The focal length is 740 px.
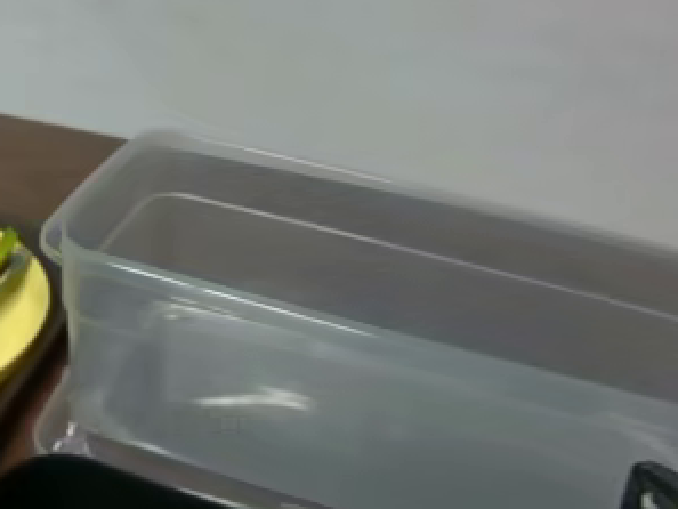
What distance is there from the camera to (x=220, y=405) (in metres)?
0.30

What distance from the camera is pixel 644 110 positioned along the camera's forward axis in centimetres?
57.7

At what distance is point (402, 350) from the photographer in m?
0.27

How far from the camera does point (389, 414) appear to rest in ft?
0.94

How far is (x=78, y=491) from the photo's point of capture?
0.26 m

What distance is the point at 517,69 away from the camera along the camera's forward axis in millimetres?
569

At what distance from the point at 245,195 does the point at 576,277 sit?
16.7cm

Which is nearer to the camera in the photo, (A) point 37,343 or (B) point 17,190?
(A) point 37,343

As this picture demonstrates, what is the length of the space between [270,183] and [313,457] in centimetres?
13.8

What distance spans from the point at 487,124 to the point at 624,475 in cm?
35.2

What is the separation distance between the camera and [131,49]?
0.58 metres

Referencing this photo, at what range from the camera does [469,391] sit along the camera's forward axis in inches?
10.90

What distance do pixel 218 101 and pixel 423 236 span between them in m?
0.28

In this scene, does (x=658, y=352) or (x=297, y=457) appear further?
(x=658, y=352)

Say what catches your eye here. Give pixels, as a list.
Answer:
- clear tub (473,380)

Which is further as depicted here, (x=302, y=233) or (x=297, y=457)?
(x=302, y=233)

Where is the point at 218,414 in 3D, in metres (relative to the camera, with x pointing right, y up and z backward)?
(-0.050, -0.066, -0.301)

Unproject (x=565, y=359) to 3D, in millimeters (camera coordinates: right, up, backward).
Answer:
(113, -54, -396)
